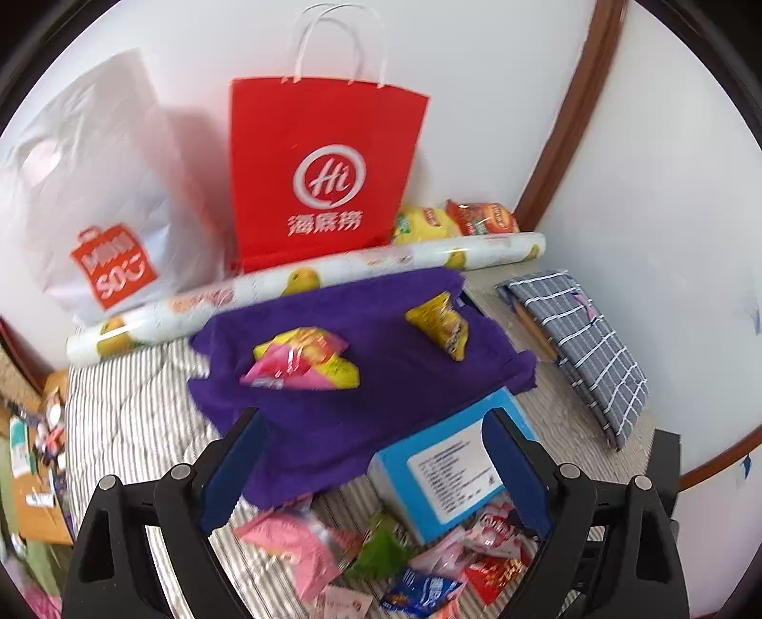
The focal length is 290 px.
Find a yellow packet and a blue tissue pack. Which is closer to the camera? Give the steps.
Yellow packet: at (441, 324), depth ≈ 34.9 cm
Blue tissue pack: at (453, 472), depth ≈ 21.7 cm
Comparison: 21.7 < 34.9
Closer to the camera: blue tissue pack
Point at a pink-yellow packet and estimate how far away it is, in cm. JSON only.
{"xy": [300, 362], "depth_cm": 25.5}
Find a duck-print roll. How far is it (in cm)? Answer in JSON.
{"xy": [305, 281], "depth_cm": 33.6}
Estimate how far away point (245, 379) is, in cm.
23.6
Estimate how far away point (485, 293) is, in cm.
47.7
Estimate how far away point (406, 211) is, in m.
0.479
